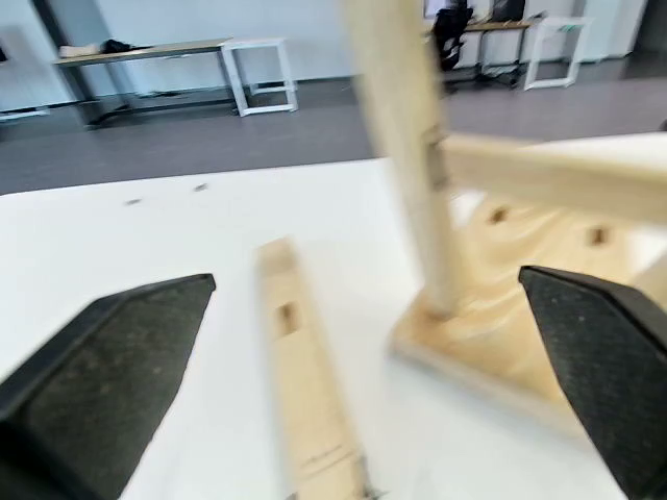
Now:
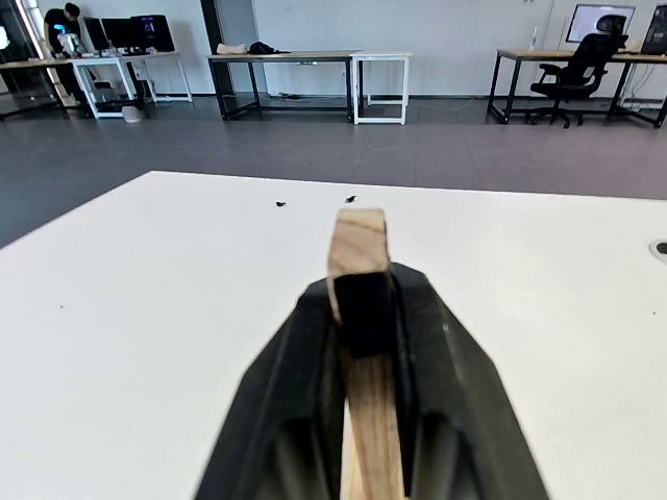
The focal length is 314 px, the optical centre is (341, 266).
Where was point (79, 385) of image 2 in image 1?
out of view
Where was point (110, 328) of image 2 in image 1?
out of view
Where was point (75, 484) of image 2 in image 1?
out of view
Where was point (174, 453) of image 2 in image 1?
hidden
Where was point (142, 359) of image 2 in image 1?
out of view
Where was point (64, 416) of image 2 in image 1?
out of view
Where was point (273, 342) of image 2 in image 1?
on the gripper
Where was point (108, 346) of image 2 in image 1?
out of view
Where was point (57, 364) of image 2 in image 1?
out of view
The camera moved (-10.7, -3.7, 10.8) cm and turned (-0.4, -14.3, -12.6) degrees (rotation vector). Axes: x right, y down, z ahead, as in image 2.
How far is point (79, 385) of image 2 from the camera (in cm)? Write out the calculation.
Same point in image 1: out of view, so can't triangulate
Depth by eye ≈ 20.3 cm
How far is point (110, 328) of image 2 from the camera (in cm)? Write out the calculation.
Same point in image 1: out of view, so can't triangulate
Depth by eye ≈ 24.1 cm
